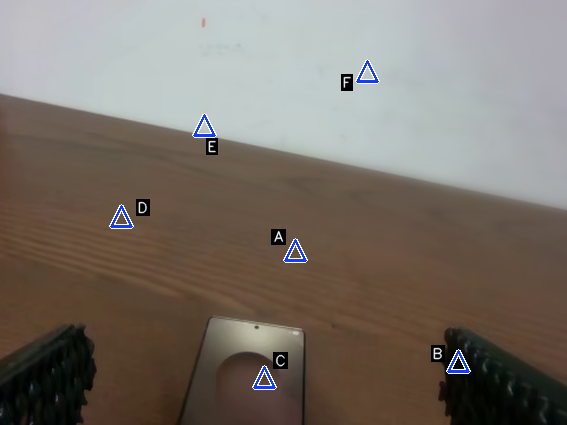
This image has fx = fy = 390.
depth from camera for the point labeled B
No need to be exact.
9 centimeters
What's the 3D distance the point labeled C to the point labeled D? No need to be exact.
23 centimeters
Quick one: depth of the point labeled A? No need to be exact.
40 centimeters
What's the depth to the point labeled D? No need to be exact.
39 centimeters
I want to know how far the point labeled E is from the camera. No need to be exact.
59 centimeters
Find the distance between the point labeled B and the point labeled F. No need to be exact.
50 centimeters
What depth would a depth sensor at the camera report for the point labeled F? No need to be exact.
53 centimeters
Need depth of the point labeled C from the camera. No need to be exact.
27 centimeters
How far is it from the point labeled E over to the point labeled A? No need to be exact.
29 centimeters
